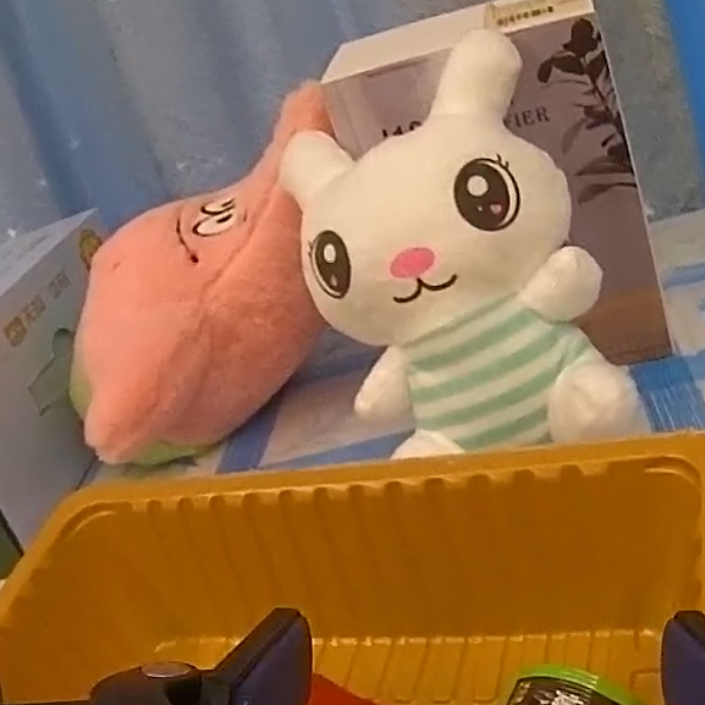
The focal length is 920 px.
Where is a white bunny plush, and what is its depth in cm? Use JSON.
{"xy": [438, 257], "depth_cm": 36.2}
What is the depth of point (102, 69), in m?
0.690
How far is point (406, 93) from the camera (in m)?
0.409
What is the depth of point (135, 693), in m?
0.088
